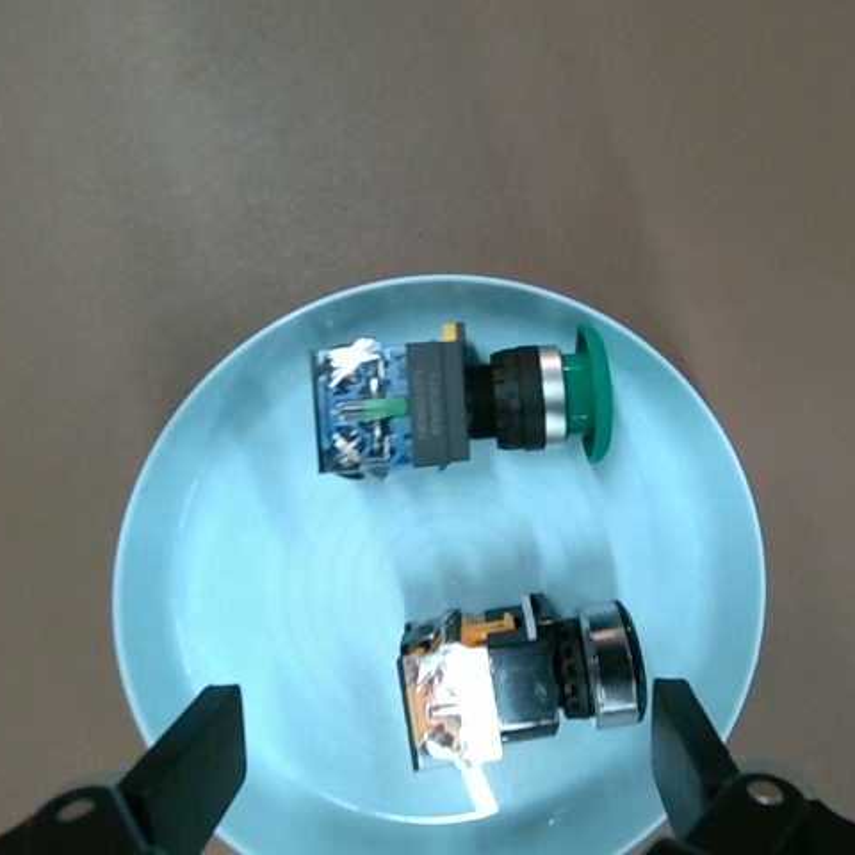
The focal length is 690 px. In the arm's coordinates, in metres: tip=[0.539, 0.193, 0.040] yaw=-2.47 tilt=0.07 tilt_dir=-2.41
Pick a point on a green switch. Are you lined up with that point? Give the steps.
Green switch: at (455, 405)
Going straight down, the gripper lands at: (452, 660)
Error right in the image ~ 0.003 m
Error up in the image ~ 0.068 m
Image right, in the arm's axes = (cos(yaw), sin(yaw)) = (cos(-2.47), sin(-2.47)) = (-0.783, -0.622)
Image up, in the arm's axes = (-sin(yaw), cos(yaw)) = (0.622, -0.783)
Move = error right * image right + error up * image up = 0.003 * (-0.783, -0.622) + 0.068 * (0.622, -0.783) = (0.040, -0.055) m
Target = tip + move = (0.539, 0.193) + (0.040, -0.055) = (0.579, 0.138) m
Distance to move = sqrt(0.040**2 + (-0.055)**2) = 0.068 m
Lined up (within 0.02 m)? 0.068 >= 0.02, so no
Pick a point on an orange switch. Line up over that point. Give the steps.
Orange switch: at (515, 688)
Going straight down, the gripper lands at: (452, 660)
Error right in the image ~ 0.017 m
Error up in the image ~ -0.008 m
Image right, in the arm's axes = (cos(yaw), sin(yaw)) = (cos(-2.47), sin(-2.47)) = (-0.783, -0.622)
Image up, in the arm's axes = (-sin(yaw), cos(yaw)) = (0.622, -0.783)
Move = error right * image right + error up * image up = 0.017 * (-0.783, -0.622) + (-0.008) * (0.622, -0.783) = (-0.018, -0.004) m
Target = tip + move = (0.539, 0.193) + (-0.018, -0.004) = (0.521, 0.189) m
Distance to move = sqrt((-0.018)**2 + (-0.004)**2) = 0.018 m
Lined up before moving (within 0.02 m)? 0.018 < 0.02, so yes
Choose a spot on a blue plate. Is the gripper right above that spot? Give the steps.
Blue plate: at (187, 588)
Going straight down, the gripper lands at: (452, 660)
Error right in the image ~ -0.077 m
Error up in the image ~ 0.015 m
Image right, in the arm's axes = (cos(yaw), sin(yaw)) = (cos(-2.47), sin(-2.47)) = (-0.783, -0.622)
Image up, in the arm's axes = (-sin(yaw), cos(yaw)) = (0.622, -0.783)
Move = error right * image right + error up * image up = -0.077 * (-0.783, -0.622) + 0.015 * (0.622, -0.783) = (0.070, 0.036) m
Target = tip + move = (0.539, 0.193) + (0.070, 0.036) = (0.609, 0.229) m
Distance to move = sqrt(0.070**2 + 0.036**2) = 0.079 m
Lined up (within 0.02 m)? 0.079 >= 0.02, so no
